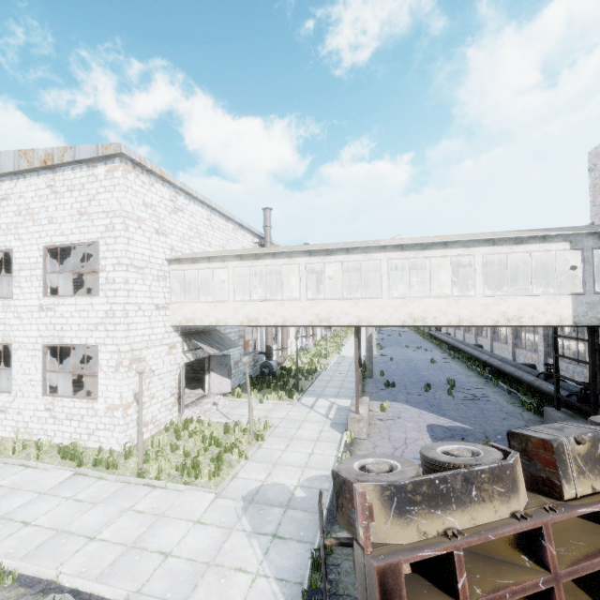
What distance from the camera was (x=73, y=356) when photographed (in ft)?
77.4

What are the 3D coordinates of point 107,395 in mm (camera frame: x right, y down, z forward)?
(-7255, 3583, 11297)

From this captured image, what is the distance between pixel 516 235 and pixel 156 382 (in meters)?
14.9

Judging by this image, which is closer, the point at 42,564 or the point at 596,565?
the point at 596,565

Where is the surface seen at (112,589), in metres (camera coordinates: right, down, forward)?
(-3.42, 5.27, 5.46)

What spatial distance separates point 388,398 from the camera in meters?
16.9

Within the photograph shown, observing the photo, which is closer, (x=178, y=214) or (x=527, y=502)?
(x=527, y=502)

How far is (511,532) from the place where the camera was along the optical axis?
155 inches

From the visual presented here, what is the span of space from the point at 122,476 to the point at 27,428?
21.3ft

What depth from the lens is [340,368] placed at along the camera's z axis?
25266 millimetres

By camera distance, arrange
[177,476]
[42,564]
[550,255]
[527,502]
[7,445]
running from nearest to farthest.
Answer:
[527,502] → [42,564] → [177,476] → [7,445] → [550,255]

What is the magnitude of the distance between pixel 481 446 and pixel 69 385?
2306cm

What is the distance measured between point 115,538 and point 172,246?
1088 centimetres

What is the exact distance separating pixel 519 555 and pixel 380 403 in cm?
1216

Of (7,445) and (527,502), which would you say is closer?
(527,502)

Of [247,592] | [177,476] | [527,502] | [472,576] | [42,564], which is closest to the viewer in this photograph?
[472,576]

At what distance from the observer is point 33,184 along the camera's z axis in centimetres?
1245

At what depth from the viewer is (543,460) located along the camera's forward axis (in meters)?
4.81

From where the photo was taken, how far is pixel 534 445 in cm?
494

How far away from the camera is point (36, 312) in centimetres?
1227

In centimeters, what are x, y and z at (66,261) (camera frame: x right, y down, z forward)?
(-1870, -311, 2398)

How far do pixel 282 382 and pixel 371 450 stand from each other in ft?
35.0

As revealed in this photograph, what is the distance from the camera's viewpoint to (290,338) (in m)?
32.7
